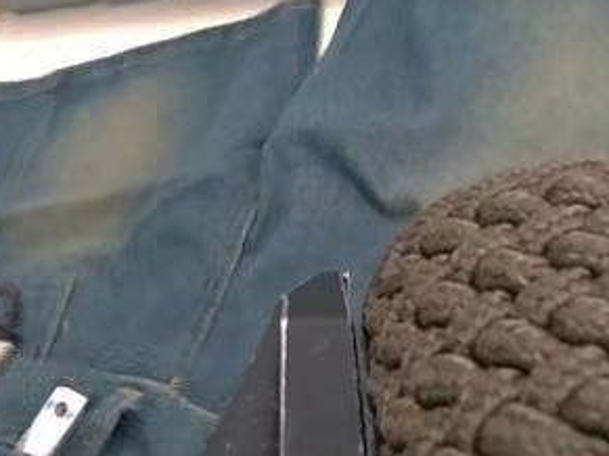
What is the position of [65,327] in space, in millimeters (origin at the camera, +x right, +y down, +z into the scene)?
(-113, 47, 386)

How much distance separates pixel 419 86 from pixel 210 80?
0.499 feet

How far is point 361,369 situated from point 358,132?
12.73 inches

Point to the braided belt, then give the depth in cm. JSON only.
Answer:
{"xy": [605, 310], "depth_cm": 6.2}

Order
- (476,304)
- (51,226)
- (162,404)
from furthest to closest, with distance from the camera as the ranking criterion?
(51,226) → (162,404) → (476,304)

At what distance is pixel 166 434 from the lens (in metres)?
0.303

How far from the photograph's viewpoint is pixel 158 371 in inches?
13.50

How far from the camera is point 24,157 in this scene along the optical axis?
519 mm

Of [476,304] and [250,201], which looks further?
[250,201]

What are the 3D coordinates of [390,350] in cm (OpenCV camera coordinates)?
(0.7, 1.0, 7.0)

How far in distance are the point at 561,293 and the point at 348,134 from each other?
331 millimetres

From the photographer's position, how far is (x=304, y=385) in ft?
0.227

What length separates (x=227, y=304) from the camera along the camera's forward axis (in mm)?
357

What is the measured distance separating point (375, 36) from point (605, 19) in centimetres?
11.3

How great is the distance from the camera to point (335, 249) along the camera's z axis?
0.358 m

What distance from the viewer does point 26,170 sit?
1.652 feet

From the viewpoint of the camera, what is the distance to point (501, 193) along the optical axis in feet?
0.244

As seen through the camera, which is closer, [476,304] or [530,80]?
[476,304]
